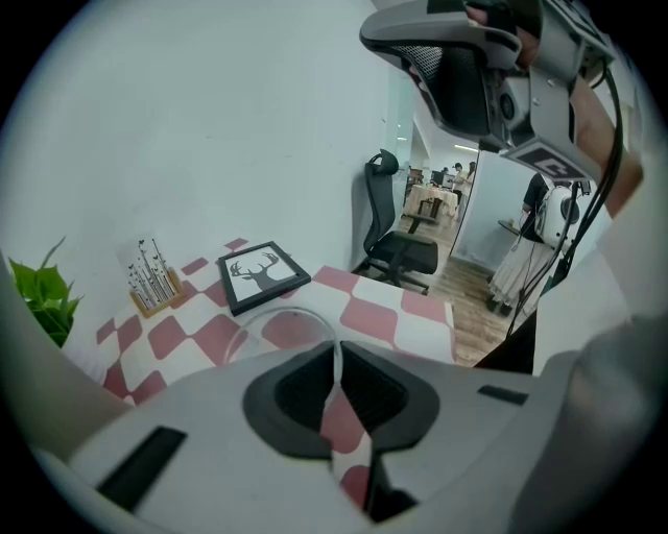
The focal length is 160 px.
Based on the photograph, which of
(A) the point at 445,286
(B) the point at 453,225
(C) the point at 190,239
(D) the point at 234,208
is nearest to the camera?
(C) the point at 190,239

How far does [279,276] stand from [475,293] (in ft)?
6.29

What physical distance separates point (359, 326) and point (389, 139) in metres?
1.58

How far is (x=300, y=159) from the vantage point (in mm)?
542

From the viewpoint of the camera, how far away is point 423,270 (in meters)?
0.95

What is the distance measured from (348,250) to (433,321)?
975 millimetres

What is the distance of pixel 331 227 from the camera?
0.89 meters

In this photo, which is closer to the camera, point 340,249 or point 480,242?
point 340,249

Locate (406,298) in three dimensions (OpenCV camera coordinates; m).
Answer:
(0.134, 0.061, 0.273)

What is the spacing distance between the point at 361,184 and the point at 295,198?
60.8cm

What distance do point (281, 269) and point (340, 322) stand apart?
17.2 cm

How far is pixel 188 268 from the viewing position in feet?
1.05

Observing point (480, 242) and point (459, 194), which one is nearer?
point (480, 242)

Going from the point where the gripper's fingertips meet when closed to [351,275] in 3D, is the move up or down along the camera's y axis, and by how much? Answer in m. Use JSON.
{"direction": "up", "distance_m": 0.033}

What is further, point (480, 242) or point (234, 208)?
point (480, 242)

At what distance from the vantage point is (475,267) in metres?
1.70

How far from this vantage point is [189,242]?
13.04 inches

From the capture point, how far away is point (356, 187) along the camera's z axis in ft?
3.17

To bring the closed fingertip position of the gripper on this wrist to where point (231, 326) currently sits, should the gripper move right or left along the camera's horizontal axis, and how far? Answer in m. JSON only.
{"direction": "left", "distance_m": 0.171}

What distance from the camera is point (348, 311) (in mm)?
249

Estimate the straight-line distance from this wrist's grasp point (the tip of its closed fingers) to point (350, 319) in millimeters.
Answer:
130

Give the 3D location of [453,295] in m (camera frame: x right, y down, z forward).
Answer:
(1.163, 0.292, 1.307)

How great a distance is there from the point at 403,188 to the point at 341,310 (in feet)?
7.08

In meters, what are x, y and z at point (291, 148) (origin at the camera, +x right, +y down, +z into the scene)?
(-0.157, -0.434, 0.492)

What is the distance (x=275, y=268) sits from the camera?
32.4 centimetres

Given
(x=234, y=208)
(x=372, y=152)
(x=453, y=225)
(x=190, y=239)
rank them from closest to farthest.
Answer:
1. (x=190, y=239)
2. (x=234, y=208)
3. (x=372, y=152)
4. (x=453, y=225)

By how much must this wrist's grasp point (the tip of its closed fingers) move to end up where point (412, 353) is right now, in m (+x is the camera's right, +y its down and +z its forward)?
(0.100, 0.067, 0.076)
